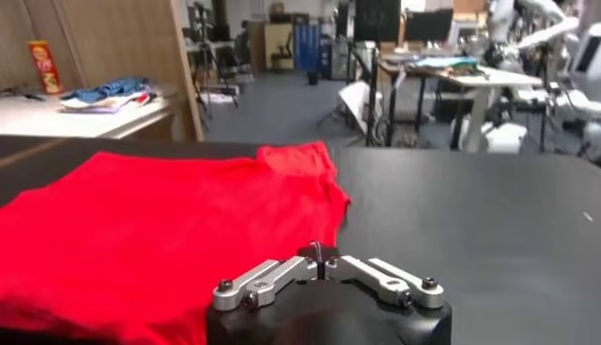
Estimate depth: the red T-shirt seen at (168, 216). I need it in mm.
411 millimetres

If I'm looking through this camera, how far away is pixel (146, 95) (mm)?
1133 millimetres

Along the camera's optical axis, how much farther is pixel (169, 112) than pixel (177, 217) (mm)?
755 millimetres

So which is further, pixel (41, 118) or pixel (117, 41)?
Pixel (117, 41)

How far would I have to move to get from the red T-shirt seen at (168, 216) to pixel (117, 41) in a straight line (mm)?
1360 millimetres

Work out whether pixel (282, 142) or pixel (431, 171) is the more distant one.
Pixel (282, 142)

